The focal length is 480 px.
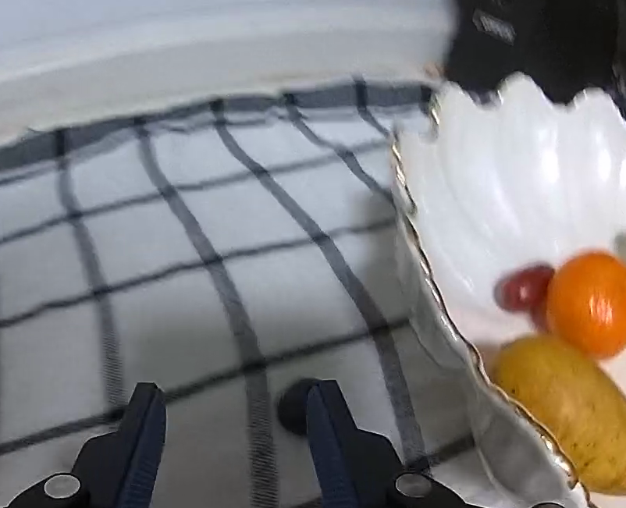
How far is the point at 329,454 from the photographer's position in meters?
0.10

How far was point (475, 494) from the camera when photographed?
14.7cm

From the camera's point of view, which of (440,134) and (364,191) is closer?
(440,134)

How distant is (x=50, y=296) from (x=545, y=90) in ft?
1.28

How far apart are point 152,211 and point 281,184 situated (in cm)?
7.3

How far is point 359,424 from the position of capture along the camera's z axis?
16.6 centimetres

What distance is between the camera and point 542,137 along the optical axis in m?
0.25

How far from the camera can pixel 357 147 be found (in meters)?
0.30

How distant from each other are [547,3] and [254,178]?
0.859ft

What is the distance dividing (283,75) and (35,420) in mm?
318

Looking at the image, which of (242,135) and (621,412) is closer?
(621,412)

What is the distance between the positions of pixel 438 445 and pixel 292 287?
92mm

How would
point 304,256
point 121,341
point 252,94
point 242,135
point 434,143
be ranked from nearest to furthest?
1. point 121,341
2. point 434,143
3. point 304,256
4. point 242,135
5. point 252,94

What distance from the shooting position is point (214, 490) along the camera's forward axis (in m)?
0.14

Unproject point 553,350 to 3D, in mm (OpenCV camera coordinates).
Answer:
(73, 28, 129)

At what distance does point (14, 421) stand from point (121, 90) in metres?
0.26

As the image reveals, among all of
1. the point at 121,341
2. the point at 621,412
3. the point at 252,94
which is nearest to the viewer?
the point at 621,412

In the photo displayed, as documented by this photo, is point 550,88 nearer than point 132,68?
No

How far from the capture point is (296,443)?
15.8 centimetres

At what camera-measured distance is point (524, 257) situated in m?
0.23

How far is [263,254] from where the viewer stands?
0.23m

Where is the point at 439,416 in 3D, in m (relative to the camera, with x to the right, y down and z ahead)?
(0.049, 0.060, 0.170)

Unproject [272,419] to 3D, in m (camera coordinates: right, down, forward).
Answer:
(-0.013, 0.059, 0.164)
